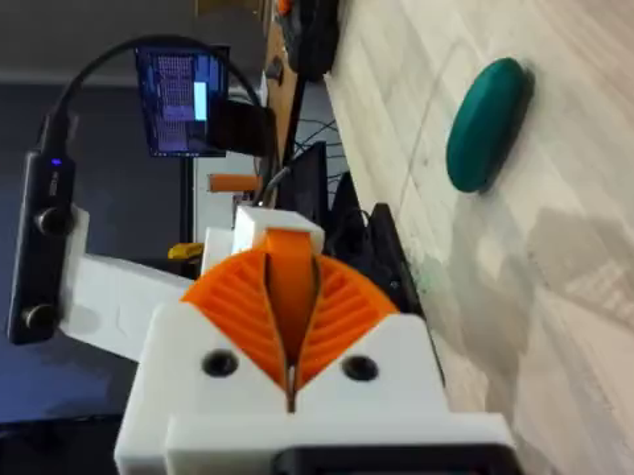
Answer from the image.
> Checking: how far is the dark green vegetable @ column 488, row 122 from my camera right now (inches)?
Approximately 11.7 inches.
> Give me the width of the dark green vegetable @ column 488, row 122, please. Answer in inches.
Approximately 1.6 inches.
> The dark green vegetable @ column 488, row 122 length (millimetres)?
Approximately 87 millimetres.
